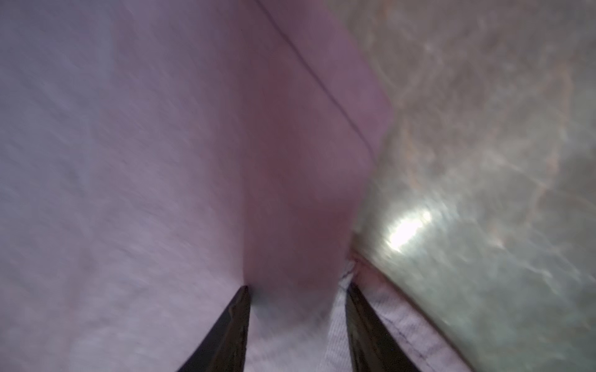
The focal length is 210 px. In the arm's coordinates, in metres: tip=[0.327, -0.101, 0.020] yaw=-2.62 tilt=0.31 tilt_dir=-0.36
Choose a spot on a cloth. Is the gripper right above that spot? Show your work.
Cloth: pixel (193, 121)
Spot straight below the gripper: (300, 284)
Error right in the image ≈ -0.049 m
Error up in the image ≈ 0.073 m
Image right, in the arm's axes = (cos(yaw), sin(yaw)) = (cos(-2.62), sin(-2.62)) = (-0.867, -0.498)
Image up, in the arm's axes = (-sin(yaw), cos(yaw)) = (0.498, -0.867)
Move = error right * image right + error up * image up = -0.049 * (-0.867, -0.498) + 0.073 * (0.498, -0.867) = (0.079, -0.039) m
Goal = tip + move = (0.327, -0.101) + (0.079, -0.039) = (0.406, -0.140) m
Length of the move = sqrt(0.079^2 + (-0.039)^2) = 0.088 m
Lined up (within 0.02 m)? 0.088 >= 0.02, so no
